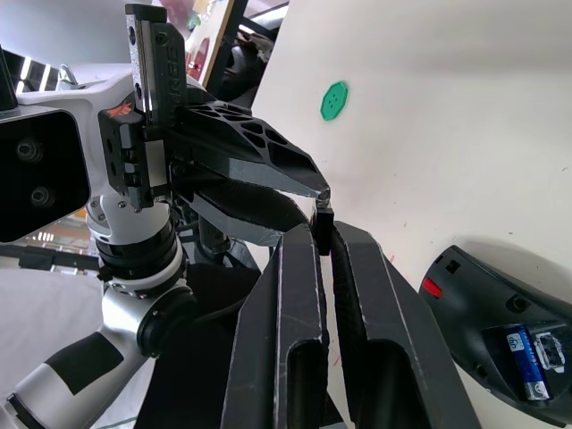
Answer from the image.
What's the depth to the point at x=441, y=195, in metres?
0.248 m.
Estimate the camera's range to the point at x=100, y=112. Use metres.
0.151 m.
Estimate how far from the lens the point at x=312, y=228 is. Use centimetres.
9.6 cm.
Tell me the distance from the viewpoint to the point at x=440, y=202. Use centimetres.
24.8 cm.
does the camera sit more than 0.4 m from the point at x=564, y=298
No.
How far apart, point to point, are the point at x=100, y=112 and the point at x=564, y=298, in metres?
0.239 m.
